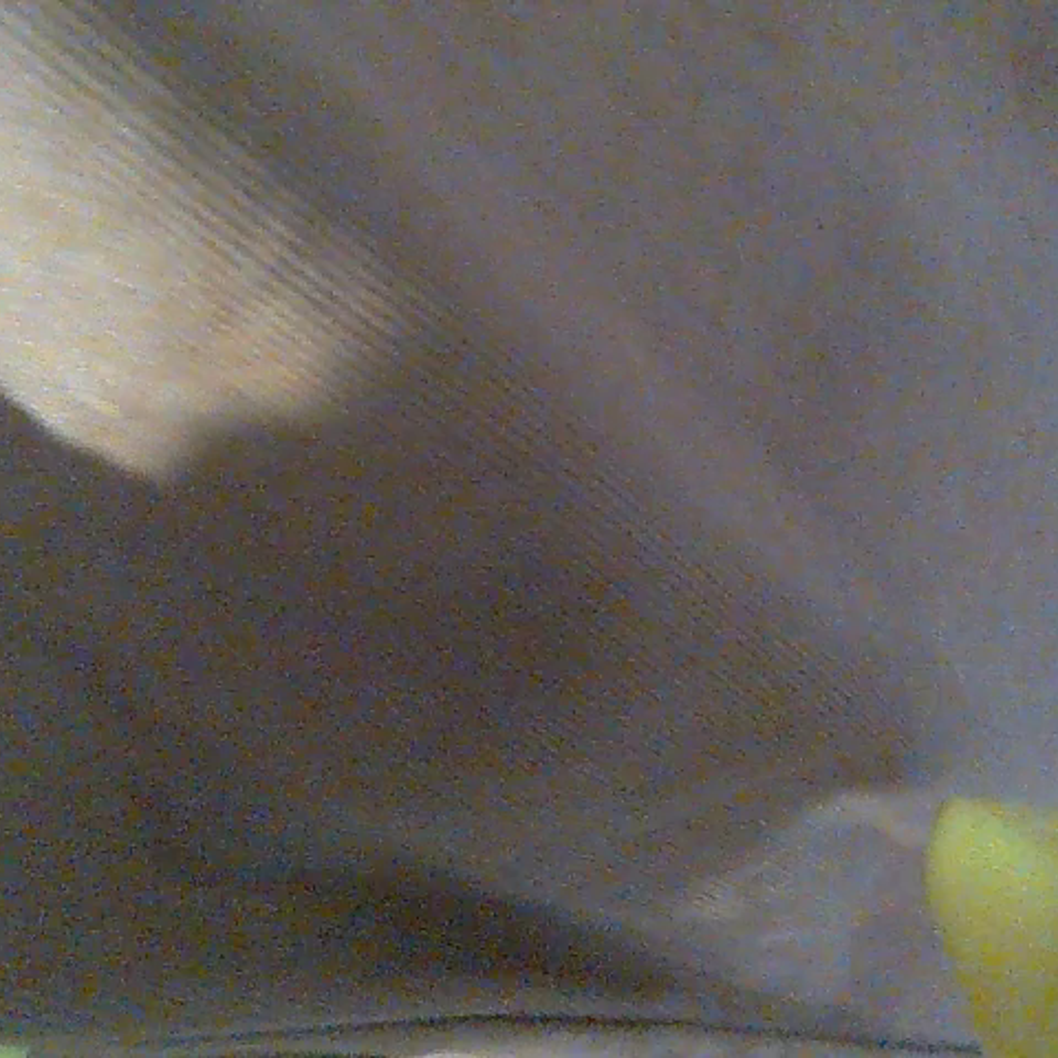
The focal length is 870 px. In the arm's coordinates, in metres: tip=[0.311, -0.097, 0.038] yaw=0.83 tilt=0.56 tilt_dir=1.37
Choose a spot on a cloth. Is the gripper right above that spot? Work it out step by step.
Cloth: pixel (602, 682)
Where the gripper would land: (406, 777)
Error right in the image ≈ 0.030 m
Error up in the image ≈ 0.009 m
Image right, in the arm's axes = (cos(yaw), sin(yaw)) = (cos(0.83), sin(0.83)) = (0.675, 0.738)
Image up, in the arm's axes = (-sin(yaw), cos(yaw)) = (-0.738, 0.675)
Move = error right × image right + error up × image up = 0.030 × (0.675, 0.738) + 0.009 × (-0.738, 0.675) = (0.014, 0.028) m
Goal = tip + move = (0.311, -0.097) + (0.014, 0.028) = (0.325, -0.069) m
Length of the move = √(0.014² + 0.028²) = 0.031 m
Lined up (within 0.02 m)? 0.031 ≥ 0.02, so no
